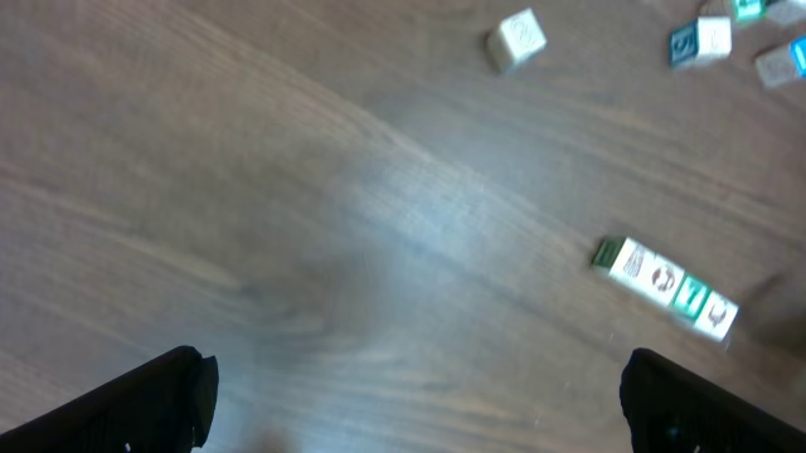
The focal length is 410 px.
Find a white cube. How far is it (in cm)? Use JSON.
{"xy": [516, 39], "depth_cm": 31.1}
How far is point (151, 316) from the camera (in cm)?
30.0
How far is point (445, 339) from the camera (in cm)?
33.4
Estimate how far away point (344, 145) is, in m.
0.322
